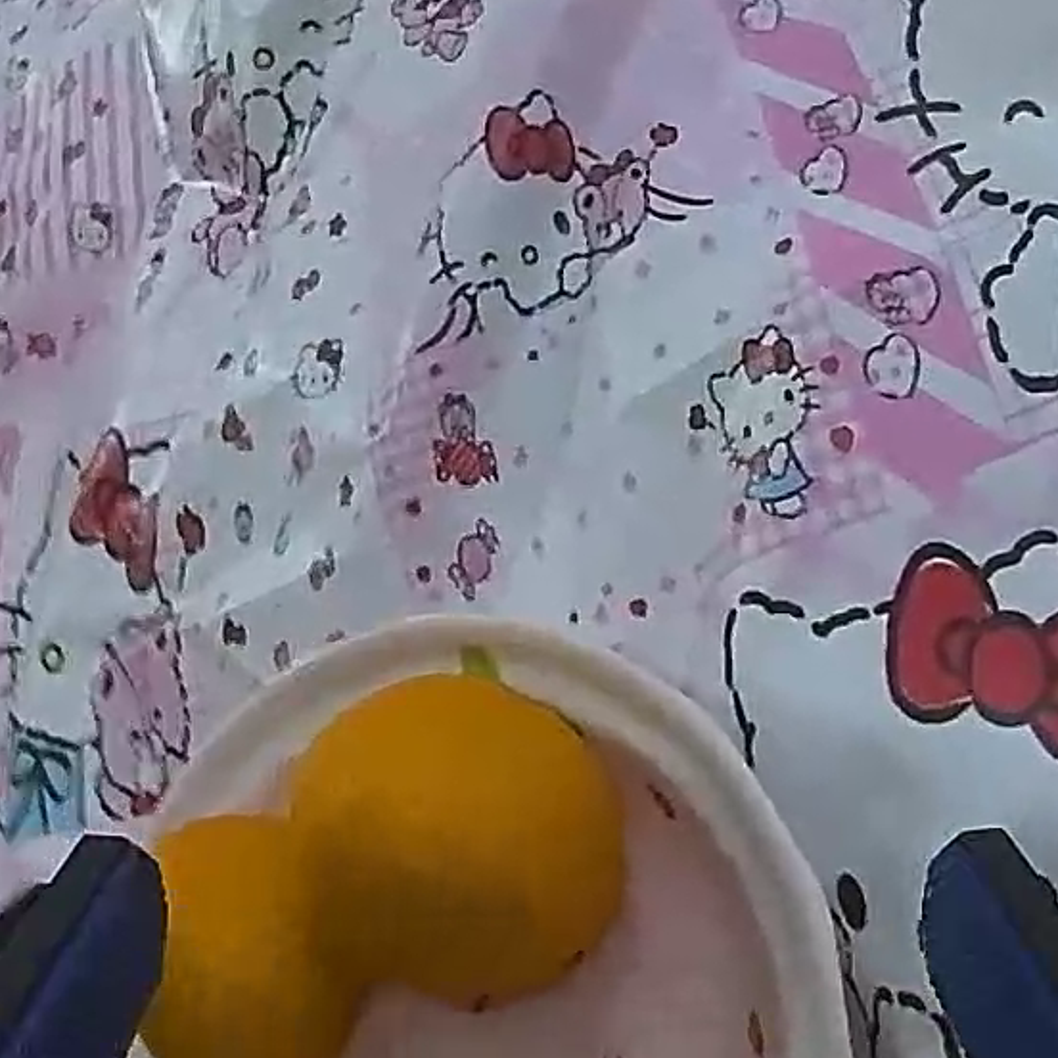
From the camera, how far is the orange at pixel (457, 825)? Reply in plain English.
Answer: Looking through the camera, the orange at pixel (457, 825) is about 0.198 m away.
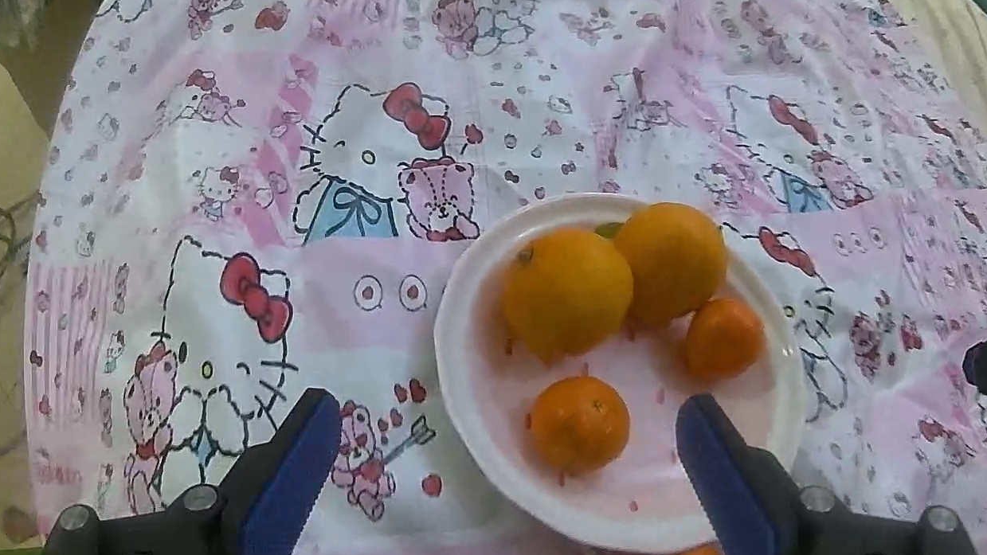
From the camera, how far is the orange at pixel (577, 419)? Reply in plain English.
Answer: Looking through the camera, the orange at pixel (577, 419) is about 0.197 m away.
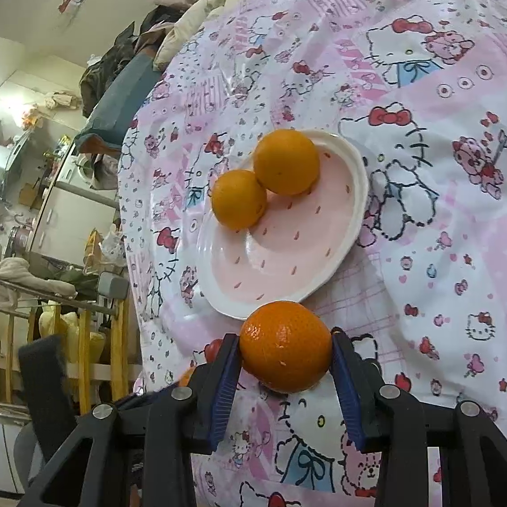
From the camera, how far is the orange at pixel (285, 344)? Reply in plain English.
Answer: Looking through the camera, the orange at pixel (285, 344) is about 0.105 m away.
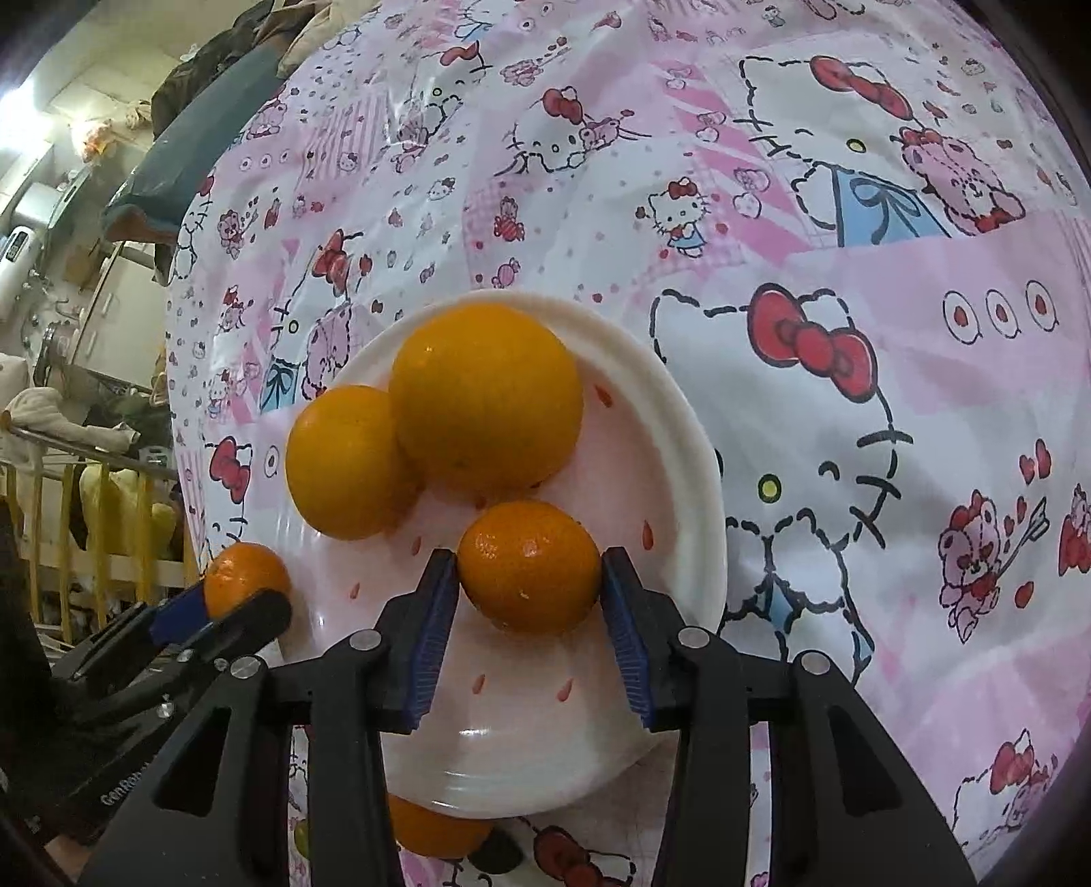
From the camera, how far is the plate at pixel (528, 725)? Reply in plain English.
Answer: Looking through the camera, the plate at pixel (528, 725) is about 0.124 m away.
